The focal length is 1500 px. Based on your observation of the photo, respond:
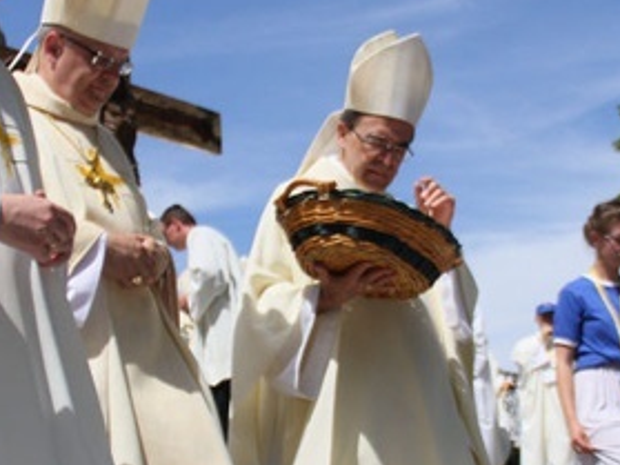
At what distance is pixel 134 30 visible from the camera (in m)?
4.48

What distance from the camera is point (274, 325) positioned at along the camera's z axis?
15.7 ft

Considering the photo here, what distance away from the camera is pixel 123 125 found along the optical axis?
9.09 meters

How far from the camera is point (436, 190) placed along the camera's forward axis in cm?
474

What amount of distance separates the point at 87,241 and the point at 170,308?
41 cm

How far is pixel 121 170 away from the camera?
457cm

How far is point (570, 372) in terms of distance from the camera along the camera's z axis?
706 centimetres

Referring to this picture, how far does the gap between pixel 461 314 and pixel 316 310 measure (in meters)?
0.67

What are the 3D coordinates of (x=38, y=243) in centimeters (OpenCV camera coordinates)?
(-54, 2, 299)

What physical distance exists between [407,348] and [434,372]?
12 cm

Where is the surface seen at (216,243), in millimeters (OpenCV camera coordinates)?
(-662, 82, 10639)

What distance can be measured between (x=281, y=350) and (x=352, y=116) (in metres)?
0.92

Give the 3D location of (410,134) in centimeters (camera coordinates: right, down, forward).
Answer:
(34, -33, 521)

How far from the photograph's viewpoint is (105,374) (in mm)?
4045

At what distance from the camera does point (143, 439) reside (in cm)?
407

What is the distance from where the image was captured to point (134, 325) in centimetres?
423
